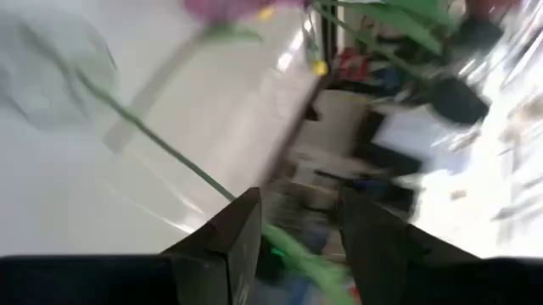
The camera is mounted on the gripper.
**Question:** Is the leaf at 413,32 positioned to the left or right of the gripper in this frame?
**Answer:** Hmm, right.

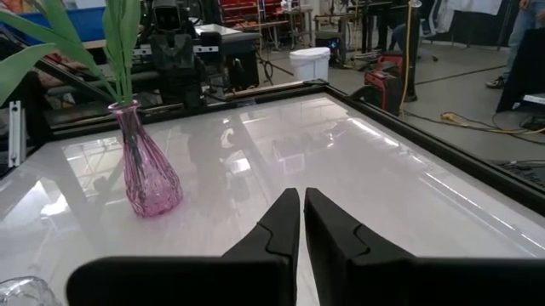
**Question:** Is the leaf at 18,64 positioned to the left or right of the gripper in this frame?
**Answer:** Hmm, left.

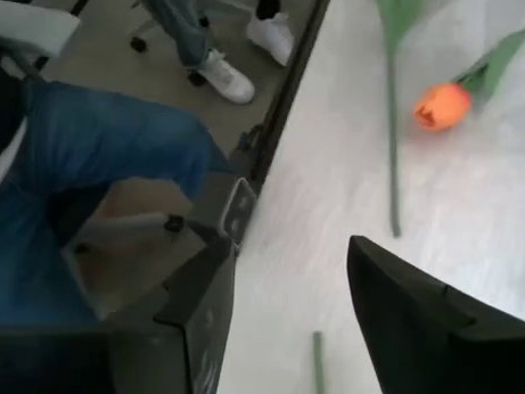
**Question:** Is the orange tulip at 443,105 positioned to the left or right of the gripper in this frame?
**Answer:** Hmm, right.

